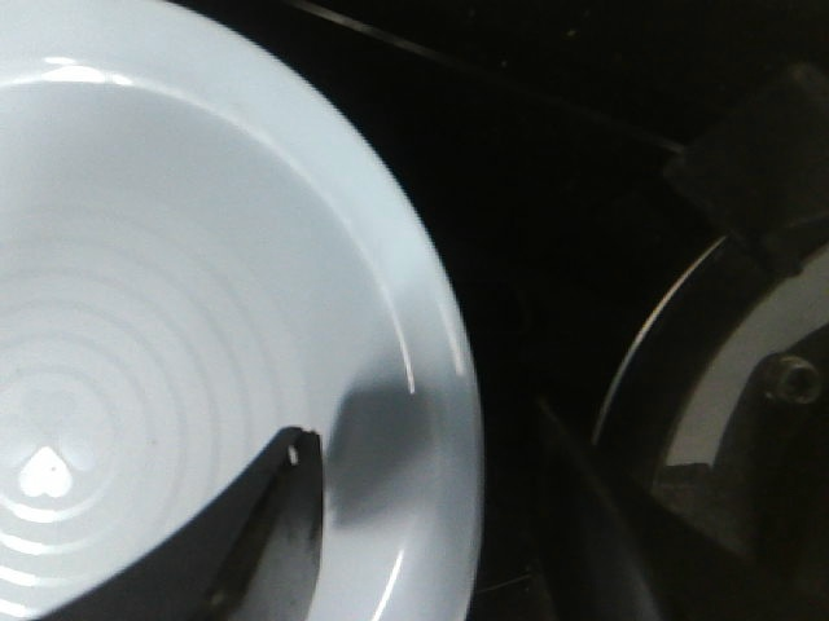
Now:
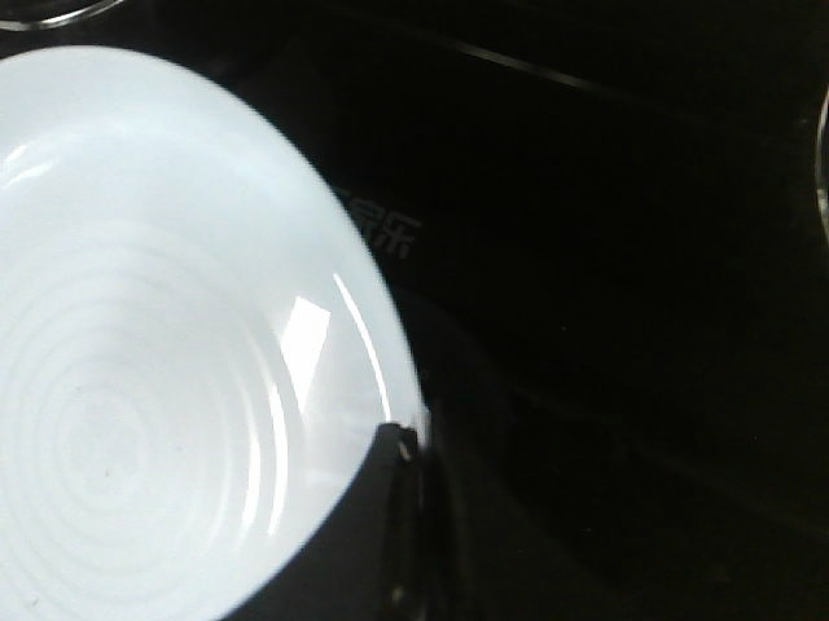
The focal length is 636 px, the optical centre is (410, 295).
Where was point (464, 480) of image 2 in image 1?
on the gripper
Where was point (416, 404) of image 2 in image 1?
moved
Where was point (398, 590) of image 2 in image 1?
on the gripper
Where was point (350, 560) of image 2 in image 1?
on the gripper
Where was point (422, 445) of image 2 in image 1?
on the gripper
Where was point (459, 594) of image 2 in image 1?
on the gripper
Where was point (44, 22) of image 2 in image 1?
out of view
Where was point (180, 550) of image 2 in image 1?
out of view
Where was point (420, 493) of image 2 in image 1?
on the gripper
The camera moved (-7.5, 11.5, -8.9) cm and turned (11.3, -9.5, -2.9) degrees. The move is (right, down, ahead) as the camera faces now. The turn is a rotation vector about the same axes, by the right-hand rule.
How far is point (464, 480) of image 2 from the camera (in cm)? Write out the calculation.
In image 1: it moves with the camera, so can't triangulate
Depth by eye: about 8.9 cm
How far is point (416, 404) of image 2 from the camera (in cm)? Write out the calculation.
In image 1: it moved, so can't triangulate
Depth by eye: about 11.8 cm
